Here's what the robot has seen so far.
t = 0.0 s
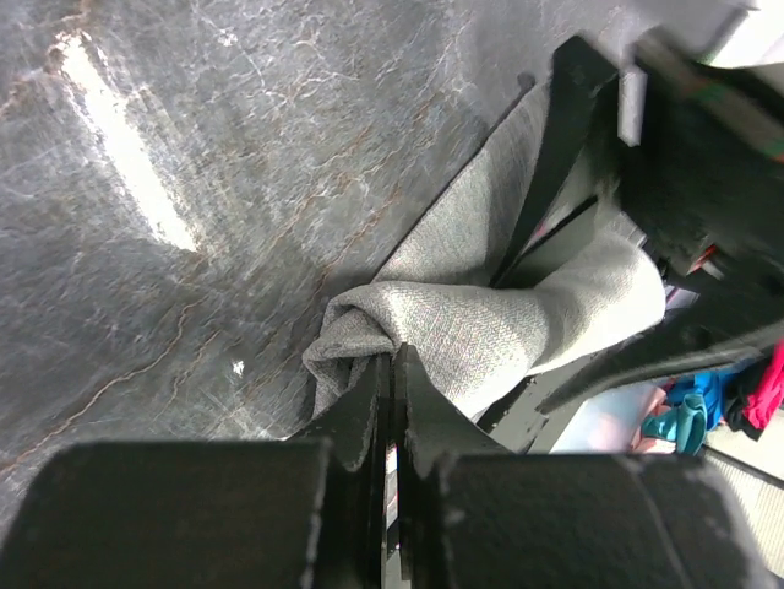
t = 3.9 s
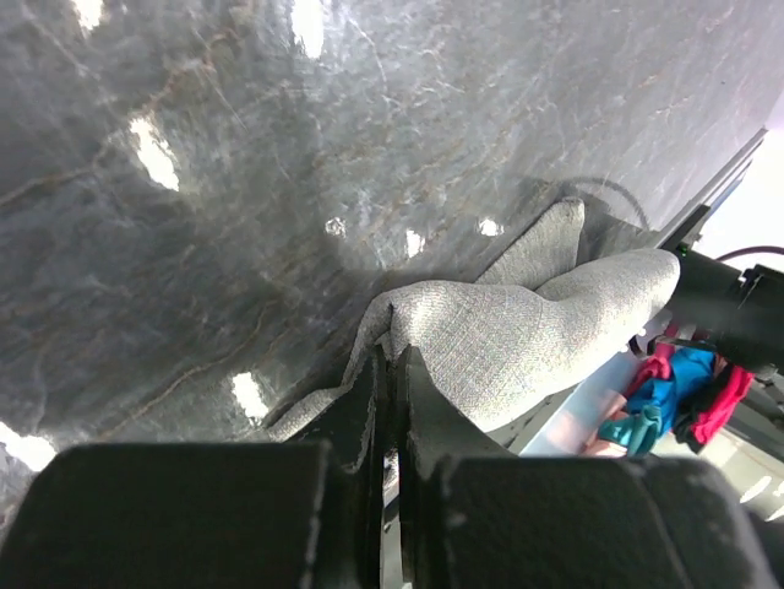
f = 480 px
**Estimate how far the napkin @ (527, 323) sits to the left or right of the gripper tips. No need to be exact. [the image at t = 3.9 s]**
Right: 5cm

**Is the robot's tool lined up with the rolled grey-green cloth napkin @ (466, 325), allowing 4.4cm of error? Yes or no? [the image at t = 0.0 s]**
Yes

